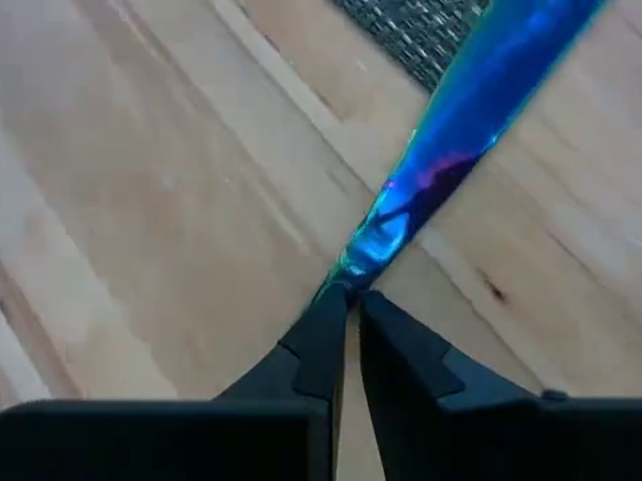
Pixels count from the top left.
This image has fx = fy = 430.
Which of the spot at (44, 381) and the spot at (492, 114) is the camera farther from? the spot at (44, 381)
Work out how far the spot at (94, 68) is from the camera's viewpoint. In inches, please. around 5.9 inches
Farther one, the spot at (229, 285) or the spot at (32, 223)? the spot at (32, 223)
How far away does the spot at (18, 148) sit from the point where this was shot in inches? around 6.5 inches
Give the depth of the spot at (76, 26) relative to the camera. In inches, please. around 6.0 inches
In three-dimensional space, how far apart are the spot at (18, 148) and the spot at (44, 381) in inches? around 3.5 inches
